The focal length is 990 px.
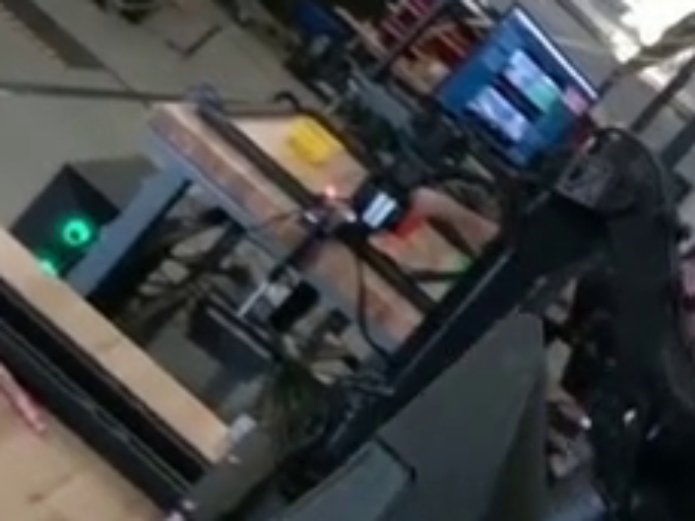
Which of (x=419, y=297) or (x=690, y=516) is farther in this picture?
(x=419, y=297)

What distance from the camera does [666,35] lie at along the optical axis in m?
4.62

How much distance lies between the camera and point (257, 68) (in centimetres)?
530.9

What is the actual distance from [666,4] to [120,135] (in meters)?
2.66

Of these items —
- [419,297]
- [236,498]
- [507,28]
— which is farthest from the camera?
[507,28]

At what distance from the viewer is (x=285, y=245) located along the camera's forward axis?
1.80 metres

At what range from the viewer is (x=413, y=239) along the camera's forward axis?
212.3 cm

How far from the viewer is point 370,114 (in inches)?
122.50

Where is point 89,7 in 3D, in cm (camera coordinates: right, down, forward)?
(-130.7, -132.1, 540.4)

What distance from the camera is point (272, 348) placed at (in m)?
2.75

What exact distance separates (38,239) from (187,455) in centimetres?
164.3

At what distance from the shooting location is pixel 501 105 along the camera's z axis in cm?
316.8

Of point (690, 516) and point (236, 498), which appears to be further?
point (236, 498)

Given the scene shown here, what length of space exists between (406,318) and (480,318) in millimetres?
1044

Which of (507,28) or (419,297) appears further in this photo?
(507,28)

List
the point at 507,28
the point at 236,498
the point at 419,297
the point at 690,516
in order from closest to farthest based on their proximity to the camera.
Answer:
the point at 690,516 < the point at 236,498 < the point at 419,297 < the point at 507,28

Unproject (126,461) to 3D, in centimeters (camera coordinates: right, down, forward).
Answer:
(-16.4, 15.4, 82.1)

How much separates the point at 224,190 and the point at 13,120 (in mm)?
2245

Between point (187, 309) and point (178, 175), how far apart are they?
3.682ft

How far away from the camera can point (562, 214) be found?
28.21 inches

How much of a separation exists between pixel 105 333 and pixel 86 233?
141.7cm

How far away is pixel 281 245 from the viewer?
5.896 feet

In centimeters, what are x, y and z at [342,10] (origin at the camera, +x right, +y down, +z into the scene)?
(-1.6, -131.3, 522.6)
